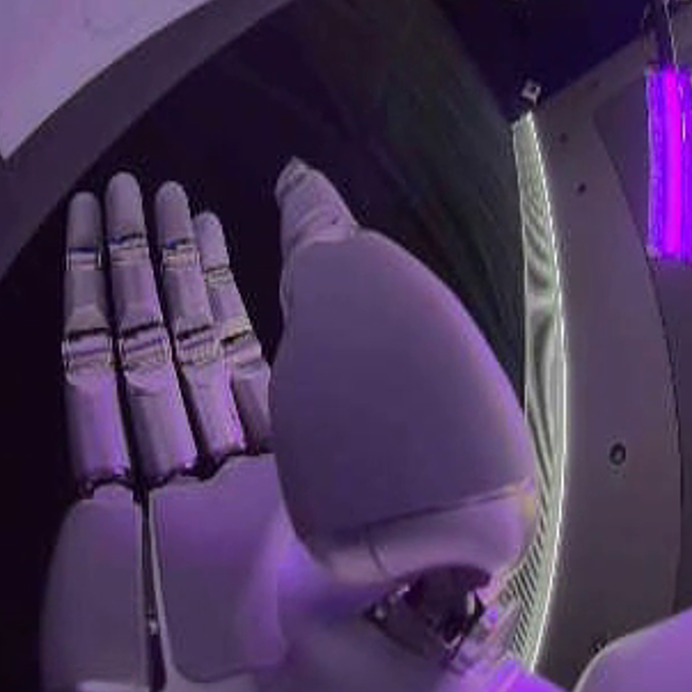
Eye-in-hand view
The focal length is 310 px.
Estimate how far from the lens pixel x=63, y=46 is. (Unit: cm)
I'd say 7.8cm.
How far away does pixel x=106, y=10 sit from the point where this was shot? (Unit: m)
0.088m.
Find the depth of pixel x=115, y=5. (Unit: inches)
Looks like 3.6in.
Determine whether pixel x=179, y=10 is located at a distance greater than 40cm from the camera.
No.
